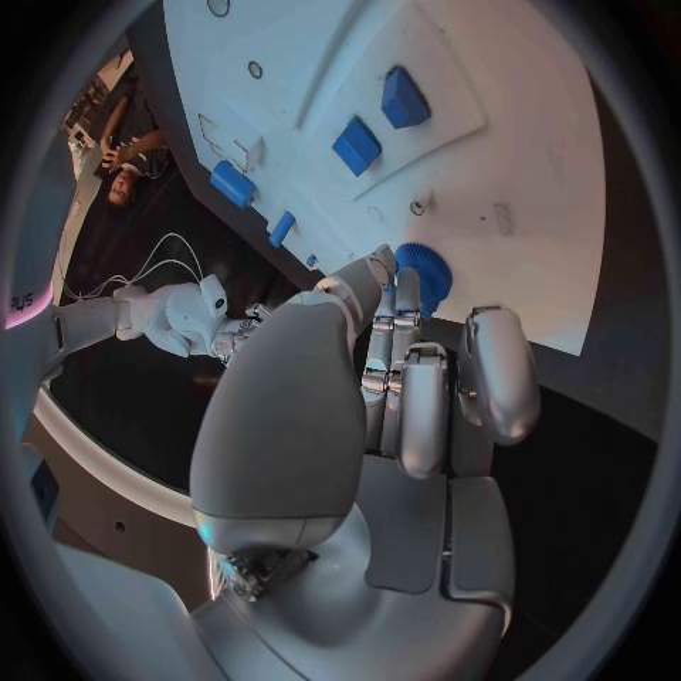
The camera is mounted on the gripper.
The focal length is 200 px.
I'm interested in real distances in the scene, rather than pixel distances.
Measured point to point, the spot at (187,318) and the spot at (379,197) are 32.1 cm apart.
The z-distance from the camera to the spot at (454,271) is 14.5 cm.
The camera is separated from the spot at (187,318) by 26.2 cm.
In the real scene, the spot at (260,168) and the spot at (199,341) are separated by 25.8 cm, point to point.
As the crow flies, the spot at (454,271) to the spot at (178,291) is 39.7 cm.
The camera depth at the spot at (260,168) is 17.9 cm.
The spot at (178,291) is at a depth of 25.7 cm.
